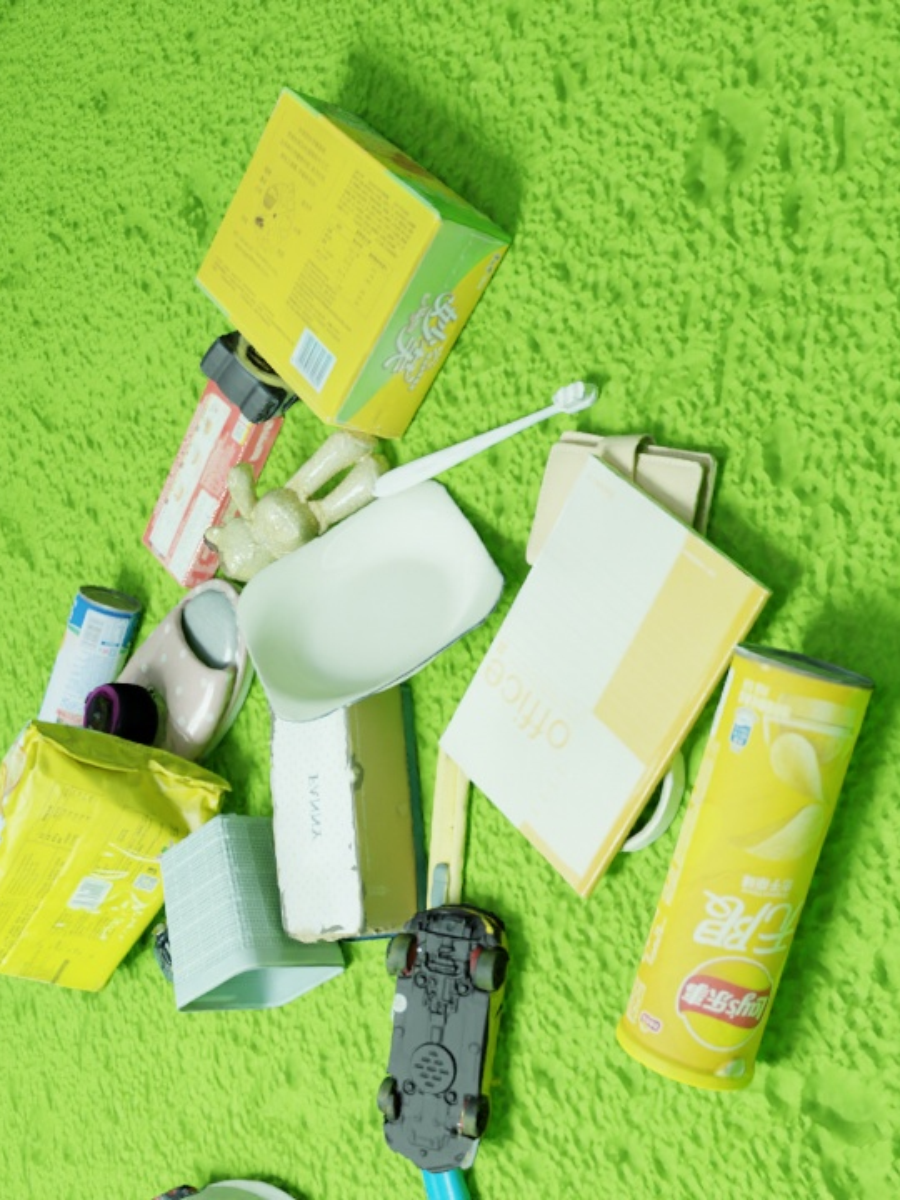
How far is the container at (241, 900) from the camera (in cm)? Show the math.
Endpoints: (244, 815), (244, 1010)
Physical size ~ 13.2 cm
Size in pixels = 1010 - 815 = 195 px
Focal length ~ 1530 px
Depth = focal length * physical size / size in pixels = 1530 * 13.2 / 195 = 103.6 cm
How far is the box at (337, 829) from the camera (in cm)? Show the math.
Endpoints: (340, 709), (362, 939)
Physical size ~ 15.0 cm
Size in pixels = sqrt((362 - 340)**2 + (939 - 709)**2) = 231 px
Depth = focal length * physical size / size in pixels = 1530 * 15.0 / 231 = 99.4 cm
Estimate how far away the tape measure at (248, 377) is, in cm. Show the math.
Endpoints: (214, 341), (283, 414)
Physical size ~ 7.2 cm
Size in pixels = sqrt((283 - 214)**2 + (414 - 341)**2) = 100 px
Depth = focal length * physical size / size in pixels = 1530 * 7.2 / 100 = 110.2 cm
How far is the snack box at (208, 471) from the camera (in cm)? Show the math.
Endpoints: (243, 413), (169, 574)
Physical size ~ 13.5 cm
Size in pixels = sqrt((243 - 169)**2 + (574 - 413)**2) = 177 px
Depth = focal length * physical size / size in pixels = 1530 * 13.5 / 177 = 116.7 cm
